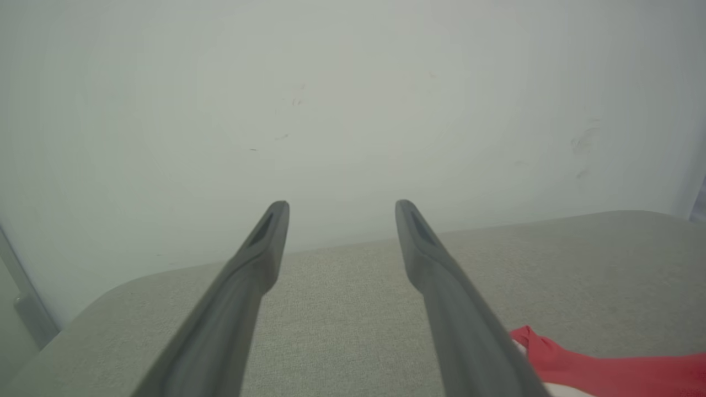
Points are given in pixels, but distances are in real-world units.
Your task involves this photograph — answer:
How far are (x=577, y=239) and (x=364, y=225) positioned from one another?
1.384 feet

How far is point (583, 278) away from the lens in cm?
34.6

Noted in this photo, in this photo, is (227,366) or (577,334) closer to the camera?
(227,366)

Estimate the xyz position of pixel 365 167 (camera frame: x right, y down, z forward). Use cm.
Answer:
(3.1, -5.1, 63.1)

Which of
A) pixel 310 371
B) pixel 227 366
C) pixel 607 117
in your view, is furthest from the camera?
pixel 607 117

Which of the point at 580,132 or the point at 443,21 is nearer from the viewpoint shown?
the point at 443,21

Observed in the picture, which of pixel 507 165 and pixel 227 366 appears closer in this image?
pixel 227 366

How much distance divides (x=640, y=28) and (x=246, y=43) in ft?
3.019

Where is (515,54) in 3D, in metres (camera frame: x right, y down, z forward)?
(0.365, -0.301, 0.597)

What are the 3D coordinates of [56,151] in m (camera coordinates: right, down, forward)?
(-0.616, -0.078, 0.532)

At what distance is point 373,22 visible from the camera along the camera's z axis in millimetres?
537

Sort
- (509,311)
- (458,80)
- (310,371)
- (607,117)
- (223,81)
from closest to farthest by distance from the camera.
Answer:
(310,371), (509,311), (223,81), (458,80), (607,117)

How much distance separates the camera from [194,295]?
387 mm

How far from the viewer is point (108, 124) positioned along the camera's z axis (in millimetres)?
530

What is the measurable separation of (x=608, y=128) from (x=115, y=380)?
1.080 m

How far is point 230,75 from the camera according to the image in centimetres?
53.1

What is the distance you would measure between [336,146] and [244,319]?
554 mm

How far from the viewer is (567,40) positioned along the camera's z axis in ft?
1.977

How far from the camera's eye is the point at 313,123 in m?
0.582

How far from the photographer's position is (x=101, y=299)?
42.3cm

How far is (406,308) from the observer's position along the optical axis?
324mm

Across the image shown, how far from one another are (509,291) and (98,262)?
0.856 metres

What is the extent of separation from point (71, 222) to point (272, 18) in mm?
631
